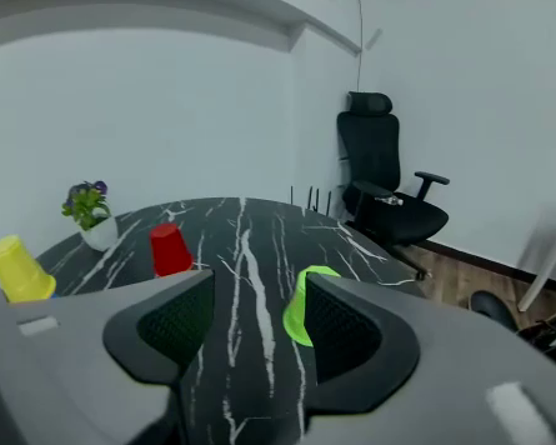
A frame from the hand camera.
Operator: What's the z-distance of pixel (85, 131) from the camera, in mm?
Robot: 338 millimeters
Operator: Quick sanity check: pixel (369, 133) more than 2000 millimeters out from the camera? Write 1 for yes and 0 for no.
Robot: 0
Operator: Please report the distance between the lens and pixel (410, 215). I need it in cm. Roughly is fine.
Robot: 99 centimeters
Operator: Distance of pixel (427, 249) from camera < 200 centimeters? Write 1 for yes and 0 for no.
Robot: 1
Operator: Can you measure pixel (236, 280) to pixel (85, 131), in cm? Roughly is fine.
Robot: 60 centimeters
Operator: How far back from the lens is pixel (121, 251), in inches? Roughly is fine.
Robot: 13 inches
